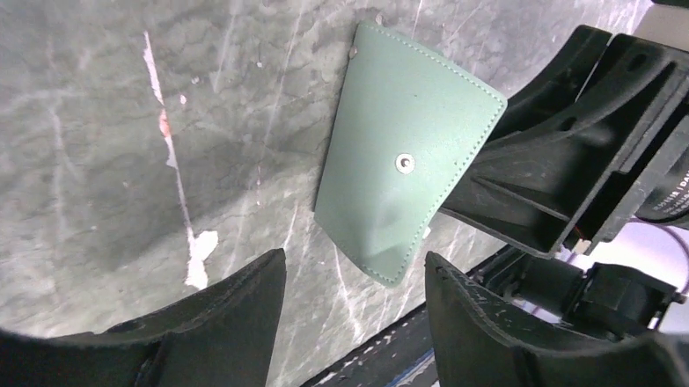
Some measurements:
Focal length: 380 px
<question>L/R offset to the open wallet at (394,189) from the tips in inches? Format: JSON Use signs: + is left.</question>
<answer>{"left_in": -0.7}</answer>
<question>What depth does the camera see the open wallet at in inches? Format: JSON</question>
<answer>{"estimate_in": 6.9}</answer>
